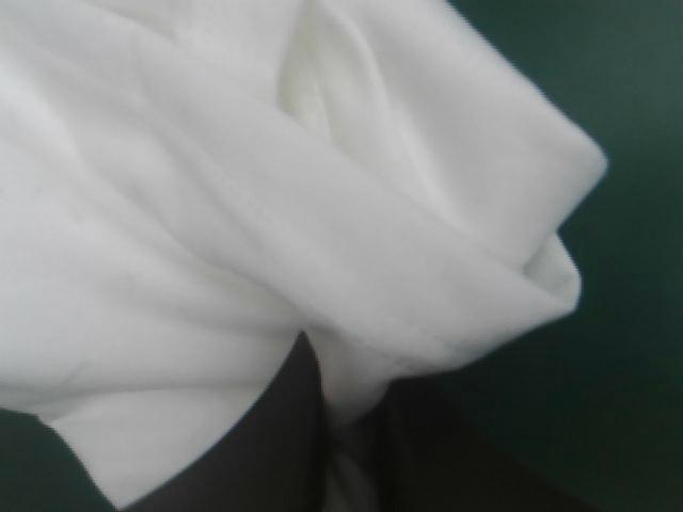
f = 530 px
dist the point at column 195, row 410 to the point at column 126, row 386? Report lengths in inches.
0.7 in
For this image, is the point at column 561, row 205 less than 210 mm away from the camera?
Yes
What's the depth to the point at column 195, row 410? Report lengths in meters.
0.126 m
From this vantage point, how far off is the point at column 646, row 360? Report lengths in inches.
4.1 in
